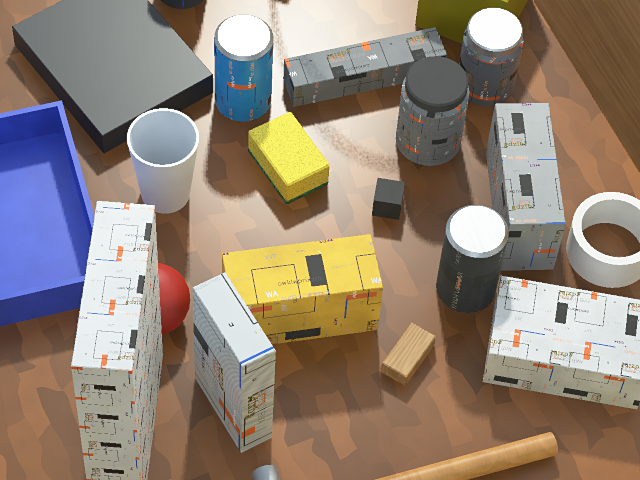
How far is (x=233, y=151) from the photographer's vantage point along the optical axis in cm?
224.8

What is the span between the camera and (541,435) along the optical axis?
6.704 feet

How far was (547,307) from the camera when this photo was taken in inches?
81.85

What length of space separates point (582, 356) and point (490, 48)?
38.1cm

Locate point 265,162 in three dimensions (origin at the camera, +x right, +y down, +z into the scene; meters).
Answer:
(-0.061, -0.087, 2.210)

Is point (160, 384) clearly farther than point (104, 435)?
Yes

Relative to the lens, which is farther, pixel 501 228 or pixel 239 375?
pixel 501 228

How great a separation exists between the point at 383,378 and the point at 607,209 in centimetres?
32.6

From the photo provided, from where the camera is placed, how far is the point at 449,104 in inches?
84.73

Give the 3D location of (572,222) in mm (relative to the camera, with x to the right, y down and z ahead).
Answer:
(277, -19, 2159)

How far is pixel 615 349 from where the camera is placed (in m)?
2.055

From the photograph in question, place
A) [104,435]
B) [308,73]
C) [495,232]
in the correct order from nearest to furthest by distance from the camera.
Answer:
1. [104,435]
2. [495,232]
3. [308,73]

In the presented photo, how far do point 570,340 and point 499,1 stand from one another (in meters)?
0.430

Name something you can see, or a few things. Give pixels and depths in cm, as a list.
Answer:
- block (408, 354): 209.0 cm

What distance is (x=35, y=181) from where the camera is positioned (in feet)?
7.256

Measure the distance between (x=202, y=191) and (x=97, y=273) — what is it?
42.2 cm

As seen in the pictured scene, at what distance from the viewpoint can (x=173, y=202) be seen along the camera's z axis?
7.150 feet

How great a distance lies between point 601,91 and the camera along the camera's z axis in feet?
8.761
